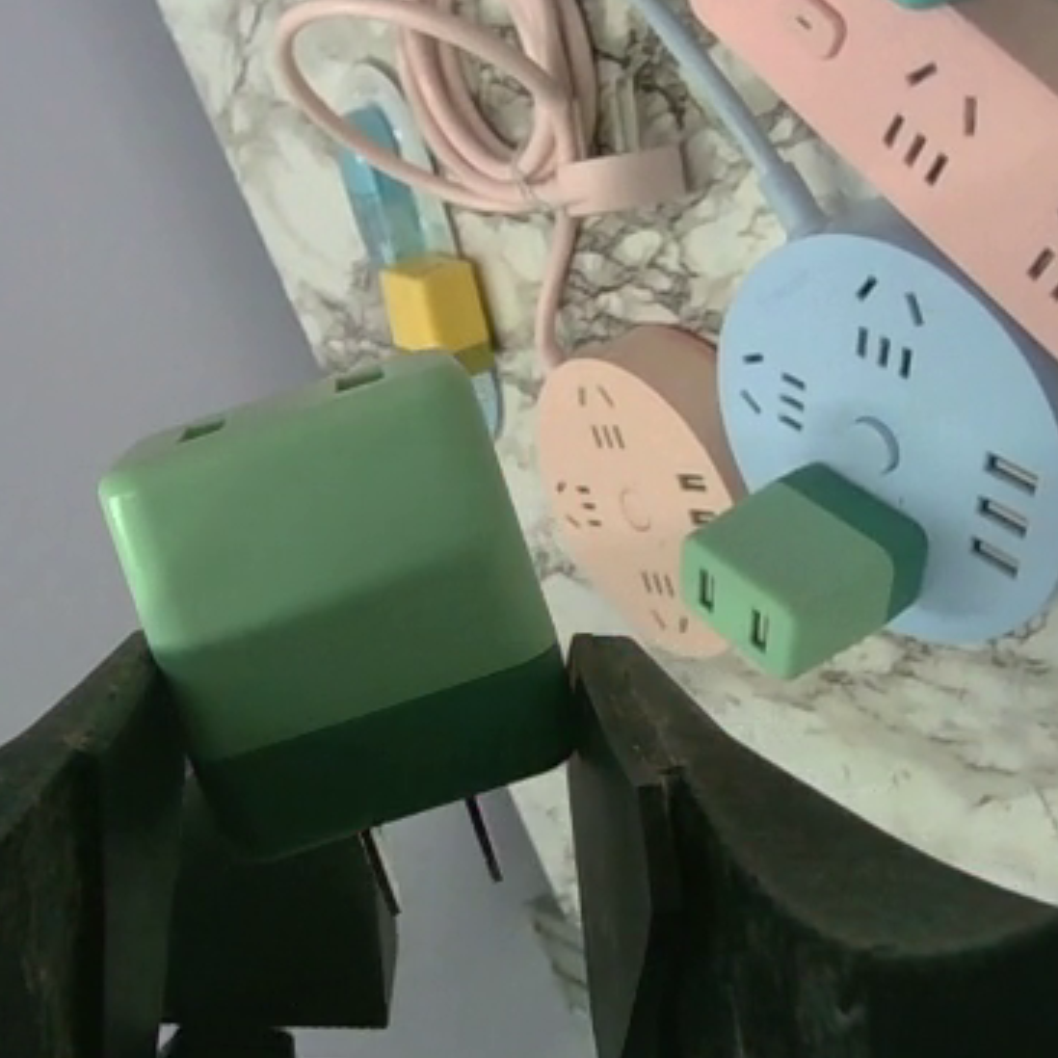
true width of the dark green cube-shaped charger plug seen at (313, 524): 0.038 metres
the dark green cube-shaped charger plug seen at (313, 524) range from camera: 0.125 metres
